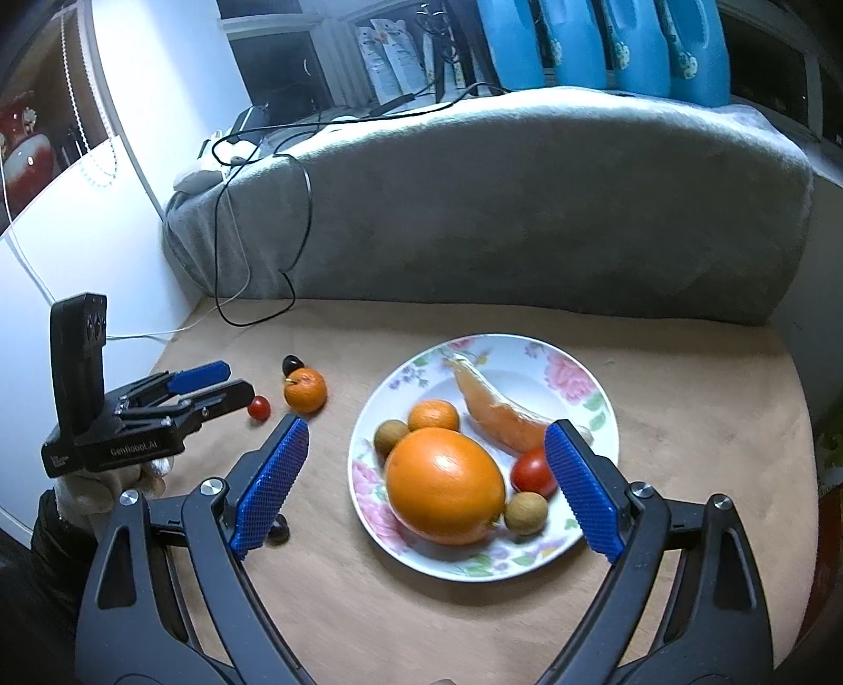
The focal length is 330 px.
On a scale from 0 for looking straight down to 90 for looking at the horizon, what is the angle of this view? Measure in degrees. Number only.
46
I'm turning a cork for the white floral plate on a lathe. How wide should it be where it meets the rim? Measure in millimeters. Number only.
171
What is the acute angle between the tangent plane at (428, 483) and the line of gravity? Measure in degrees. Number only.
79
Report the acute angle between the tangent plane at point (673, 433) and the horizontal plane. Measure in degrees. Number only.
0
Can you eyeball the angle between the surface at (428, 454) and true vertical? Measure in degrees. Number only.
77
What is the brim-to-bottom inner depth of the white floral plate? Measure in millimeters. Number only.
27
